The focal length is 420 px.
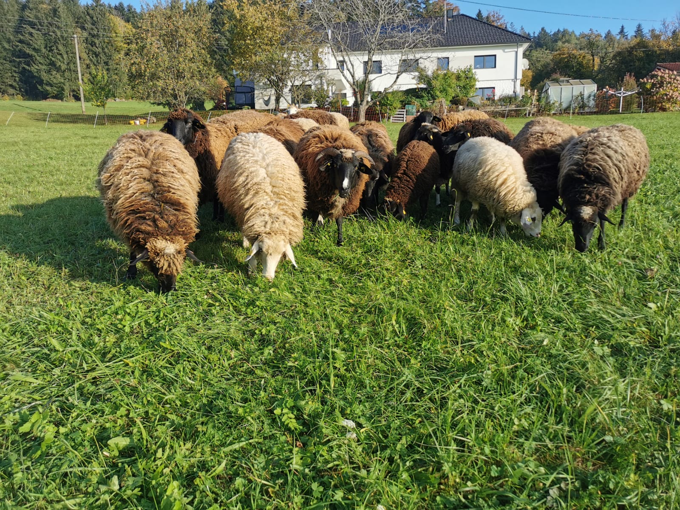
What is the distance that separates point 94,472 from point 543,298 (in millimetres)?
3546

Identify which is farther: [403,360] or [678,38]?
[678,38]

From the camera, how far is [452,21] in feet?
145

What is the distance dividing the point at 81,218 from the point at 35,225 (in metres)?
0.62

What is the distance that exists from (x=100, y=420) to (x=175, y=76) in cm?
3326

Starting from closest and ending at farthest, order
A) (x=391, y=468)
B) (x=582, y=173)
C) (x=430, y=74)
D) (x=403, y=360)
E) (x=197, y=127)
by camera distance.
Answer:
1. (x=391, y=468)
2. (x=403, y=360)
3. (x=582, y=173)
4. (x=197, y=127)
5. (x=430, y=74)

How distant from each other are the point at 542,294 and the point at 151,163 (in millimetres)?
4355

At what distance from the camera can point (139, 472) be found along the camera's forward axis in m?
2.27

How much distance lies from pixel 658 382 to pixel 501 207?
2998 millimetres

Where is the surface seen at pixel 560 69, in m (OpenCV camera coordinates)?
(27.27, -23.01, 51.88)

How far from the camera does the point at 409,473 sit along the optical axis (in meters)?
2.25

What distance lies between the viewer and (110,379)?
299 cm

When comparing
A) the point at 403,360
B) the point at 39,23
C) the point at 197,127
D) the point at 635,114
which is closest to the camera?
the point at 403,360

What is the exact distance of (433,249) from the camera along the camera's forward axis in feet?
16.3

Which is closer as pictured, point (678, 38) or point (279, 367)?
point (279, 367)

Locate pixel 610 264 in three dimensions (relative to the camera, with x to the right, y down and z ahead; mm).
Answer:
(2743, 97, 4250)

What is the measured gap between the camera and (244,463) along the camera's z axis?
2346 millimetres

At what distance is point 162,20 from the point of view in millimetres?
30016

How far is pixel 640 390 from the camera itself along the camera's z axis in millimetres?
2648

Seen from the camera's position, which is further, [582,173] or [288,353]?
[582,173]

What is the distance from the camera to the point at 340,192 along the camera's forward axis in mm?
5395

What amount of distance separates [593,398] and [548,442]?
514mm

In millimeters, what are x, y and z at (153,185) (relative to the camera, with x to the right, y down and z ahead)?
(-2066, -773, 4637)
